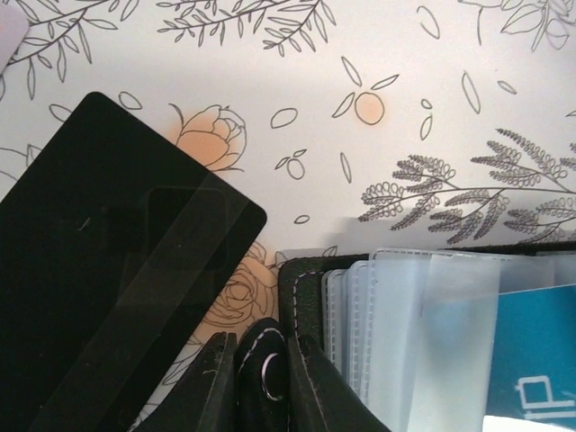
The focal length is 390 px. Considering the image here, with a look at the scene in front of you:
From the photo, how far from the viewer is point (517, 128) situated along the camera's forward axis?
127 mm

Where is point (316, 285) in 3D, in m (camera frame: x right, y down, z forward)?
(0.007, 0.018, 0.102)

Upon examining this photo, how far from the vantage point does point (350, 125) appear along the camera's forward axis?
0.361 ft

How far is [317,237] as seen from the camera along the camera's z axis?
106 mm

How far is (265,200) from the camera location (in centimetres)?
10.2

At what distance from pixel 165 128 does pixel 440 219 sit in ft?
0.267

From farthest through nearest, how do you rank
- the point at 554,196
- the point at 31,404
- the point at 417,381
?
the point at 554,196, the point at 417,381, the point at 31,404

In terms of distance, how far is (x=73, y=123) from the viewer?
88mm

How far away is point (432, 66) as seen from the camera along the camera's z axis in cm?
11.9

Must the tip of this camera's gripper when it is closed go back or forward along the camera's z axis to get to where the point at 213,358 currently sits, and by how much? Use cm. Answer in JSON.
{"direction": "back", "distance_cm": 1.8}

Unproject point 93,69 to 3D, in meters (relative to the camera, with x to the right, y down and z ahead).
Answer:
(-0.047, -0.035, 0.090)

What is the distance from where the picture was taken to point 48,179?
86mm

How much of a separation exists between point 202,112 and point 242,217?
0.028 metres

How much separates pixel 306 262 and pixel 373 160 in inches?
1.36

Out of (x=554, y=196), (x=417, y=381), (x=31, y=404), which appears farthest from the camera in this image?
(x=554, y=196)

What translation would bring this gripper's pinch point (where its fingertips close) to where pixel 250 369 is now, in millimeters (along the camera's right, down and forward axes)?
(-3, 1, -5)

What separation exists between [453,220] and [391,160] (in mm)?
26

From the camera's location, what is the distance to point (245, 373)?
90mm

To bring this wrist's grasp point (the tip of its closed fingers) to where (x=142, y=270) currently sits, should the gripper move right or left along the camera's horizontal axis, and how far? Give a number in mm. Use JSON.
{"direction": "left", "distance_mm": 29}

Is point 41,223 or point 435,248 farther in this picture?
point 435,248

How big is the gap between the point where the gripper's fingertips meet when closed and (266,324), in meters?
0.007

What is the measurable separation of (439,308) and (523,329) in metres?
0.020

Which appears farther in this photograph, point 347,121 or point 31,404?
point 347,121

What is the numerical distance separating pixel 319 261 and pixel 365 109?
0.045m

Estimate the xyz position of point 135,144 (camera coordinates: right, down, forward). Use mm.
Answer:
(-37, -18, 92)

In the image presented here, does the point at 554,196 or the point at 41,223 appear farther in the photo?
the point at 554,196

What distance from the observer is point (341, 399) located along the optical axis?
2.45 inches
